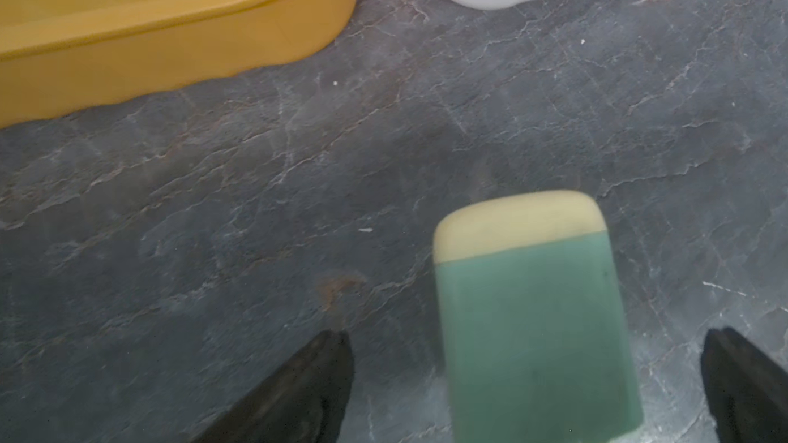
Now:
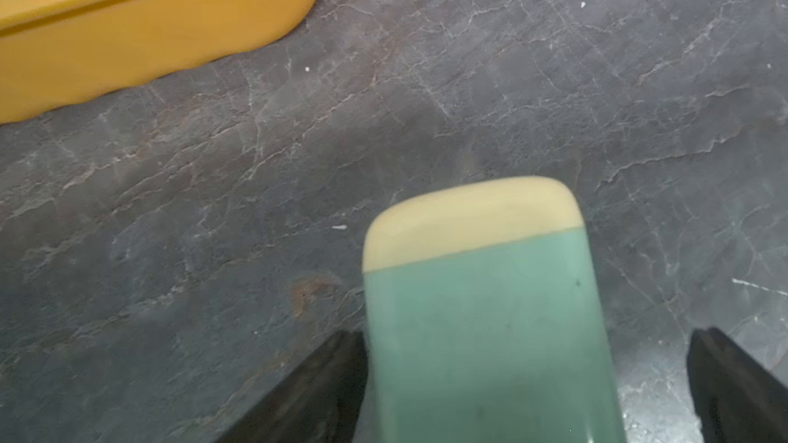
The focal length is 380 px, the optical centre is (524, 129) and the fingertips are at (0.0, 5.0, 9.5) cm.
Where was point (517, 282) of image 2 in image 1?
[562, 273]
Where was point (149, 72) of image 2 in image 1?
[190, 79]
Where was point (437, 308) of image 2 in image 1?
[499, 291]
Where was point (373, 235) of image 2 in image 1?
[442, 232]
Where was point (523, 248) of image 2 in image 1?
[568, 246]
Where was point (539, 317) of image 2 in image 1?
[578, 300]
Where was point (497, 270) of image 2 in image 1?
[546, 263]
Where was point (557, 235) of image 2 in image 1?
[591, 236]
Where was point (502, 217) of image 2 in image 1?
[547, 220]
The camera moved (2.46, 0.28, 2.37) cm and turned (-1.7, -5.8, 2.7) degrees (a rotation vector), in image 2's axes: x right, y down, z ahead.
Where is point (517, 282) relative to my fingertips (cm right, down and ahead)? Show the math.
Match in image 1: (562, 273)
Lens distortion: small
Corrected for the turn = (562, 273) rotated by (1.7, 5.8, -2.7) degrees = (607, 260)
Parallax in x = 607 - 517 = 90 px
Pixels from centre = 607 - 524 = 83 px
Depth = (focal length * move right - pixels from centre * move ahead) / parallax = (380 * 2.46 - 83 * 2.37) / 90 = (934.8 - 196.71) / 90 = 738.09 / 90 = 8.2 cm
Right of the camera: about -0.2 cm
Down from the camera: about 3.1 cm
From the fingertips = (right, down, depth) - fingertips = (-0.2, 3.1, 8.2) - (0.0, 5.0, 9.5) = (-0.2, -1.9, -1.3) cm
Between the fingers? no
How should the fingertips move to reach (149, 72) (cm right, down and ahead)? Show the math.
Match in image 1: (190, 79)
Lens distortion: small
Corrected for the turn = (190, 79) rotated by (1.7, 5.8, -2.7) degrees = (250, 86)
Parallax in x = 250 - 149 = 101 px
Pixels from centre = 250 - 524 = -274 px
Depth = (focal length * move right - pixels from centre * move ahead) / parallax = (380 * 2.46 - (-274) * 2.37) / 101 = (934.8 - (-649.38)) / 101 = 1584.18 / 101 = 15.7 cm
Right of the camera: about -15.6 cm
Down from the camera: about -2.2 cm
From the fingertips = (right, down, depth) - fingertips = (-15.6, -2.2, 15.7) - (0.0, 5.0, 9.5) = (-15.6, -7.2, 6.2) cm
Between the fingers? no
